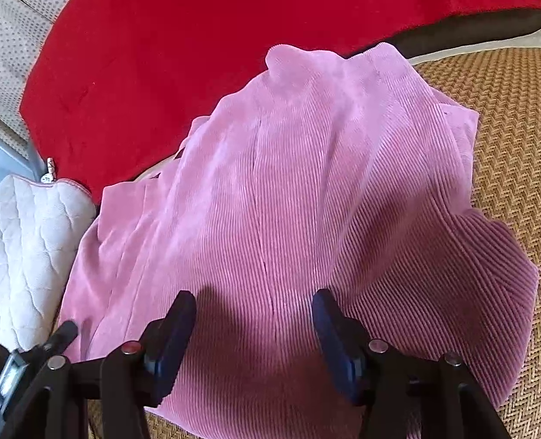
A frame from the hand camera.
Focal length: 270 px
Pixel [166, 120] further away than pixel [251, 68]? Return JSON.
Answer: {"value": true}
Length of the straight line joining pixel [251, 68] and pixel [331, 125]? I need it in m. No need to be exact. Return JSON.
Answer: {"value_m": 0.22}
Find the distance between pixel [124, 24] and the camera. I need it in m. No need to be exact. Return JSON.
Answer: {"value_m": 0.34}
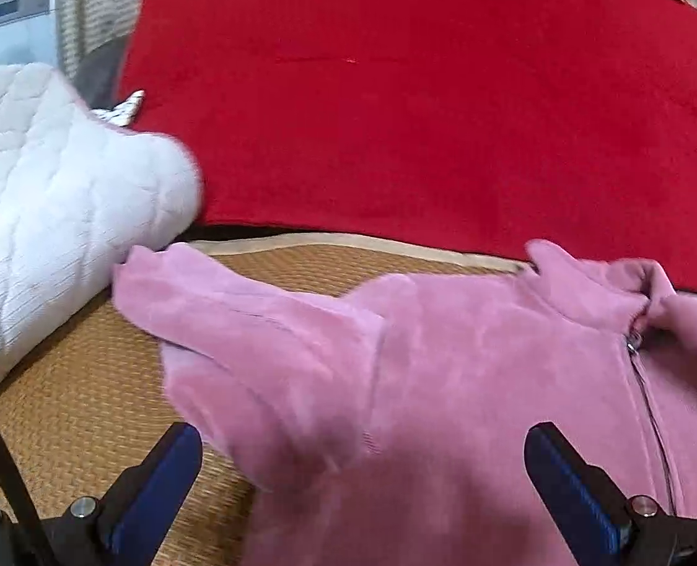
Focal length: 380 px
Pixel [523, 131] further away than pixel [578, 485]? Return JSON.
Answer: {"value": true}
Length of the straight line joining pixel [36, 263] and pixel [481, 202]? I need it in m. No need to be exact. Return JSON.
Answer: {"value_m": 0.49}
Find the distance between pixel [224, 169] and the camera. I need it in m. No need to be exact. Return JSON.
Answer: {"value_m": 0.49}
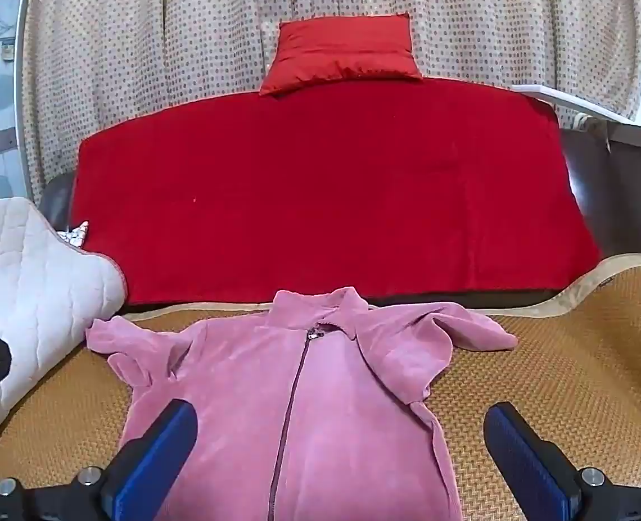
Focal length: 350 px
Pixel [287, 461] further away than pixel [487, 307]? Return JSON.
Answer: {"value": false}
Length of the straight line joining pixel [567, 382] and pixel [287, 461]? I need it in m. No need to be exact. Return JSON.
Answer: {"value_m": 0.41}
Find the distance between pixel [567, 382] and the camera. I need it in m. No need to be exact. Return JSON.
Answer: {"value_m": 0.40}
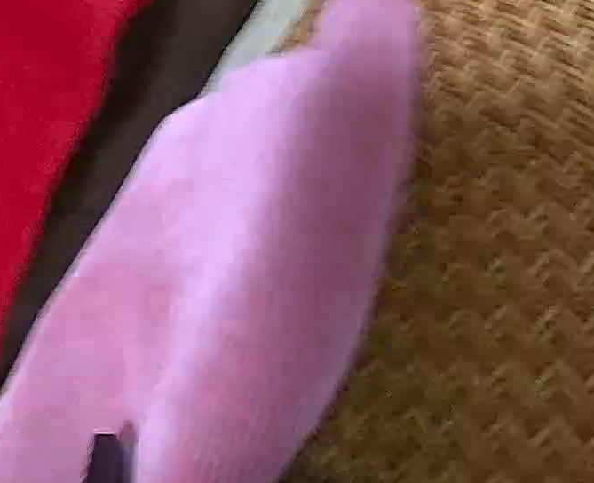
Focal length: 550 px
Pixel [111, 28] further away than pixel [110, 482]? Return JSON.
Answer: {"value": true}
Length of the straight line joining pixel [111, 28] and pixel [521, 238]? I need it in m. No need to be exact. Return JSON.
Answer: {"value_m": 0.18}
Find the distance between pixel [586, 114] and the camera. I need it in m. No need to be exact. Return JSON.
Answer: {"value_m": 0.11}
